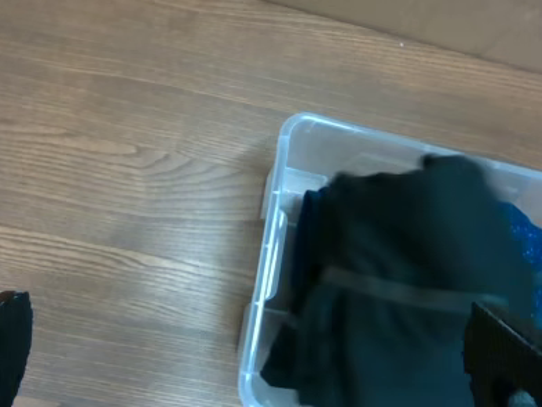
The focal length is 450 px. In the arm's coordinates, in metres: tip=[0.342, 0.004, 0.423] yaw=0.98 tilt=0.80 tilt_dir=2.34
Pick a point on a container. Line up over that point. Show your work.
Container: at (328, 146)
Spot straight below the gripper: (165, 310)
Offset right in the picture ≈ 0.159 m
Offset up in the picture ≈ 0.169 m
Picture right, in the arm's axes = (cos(yaw), sin(yaw)) = (cos(0.98), sin(0.98)) = (0.557, 0.830)
Picture up, in the arm's axes = (-sin(yaw), cos(yaw)) = (-0.830, 0.557)
Move = offset right × picture right + offset up × picture up = 0.159 × (0.557, 0.830) + 0.169 × (-0.830, 0.557) = (-0.052, 0.226) m
Goal = tip + move = (0.342, 0.004) + (-0.052, 0.226) = (0.290, 0.230) m
Distance to move = √((-0.052)² + 0.226²) = 0.232 m
Lined up already (within 0.02 m)? 0.232 ≥ 0.02, so no
